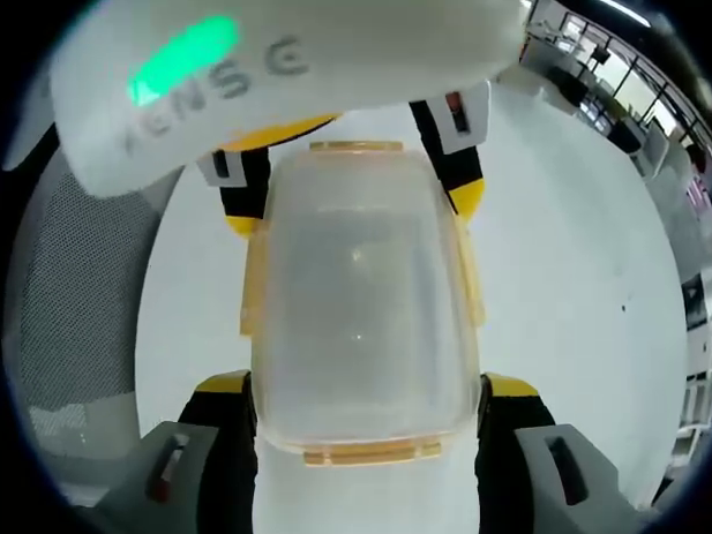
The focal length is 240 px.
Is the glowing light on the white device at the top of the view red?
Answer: No, the glowing light on the white device is green.
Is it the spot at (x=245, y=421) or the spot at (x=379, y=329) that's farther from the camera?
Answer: spot at (x=379, y=329)
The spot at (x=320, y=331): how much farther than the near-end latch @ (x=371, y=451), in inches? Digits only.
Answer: 3
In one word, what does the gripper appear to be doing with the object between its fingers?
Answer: Grasping
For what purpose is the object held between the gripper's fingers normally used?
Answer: Storing food
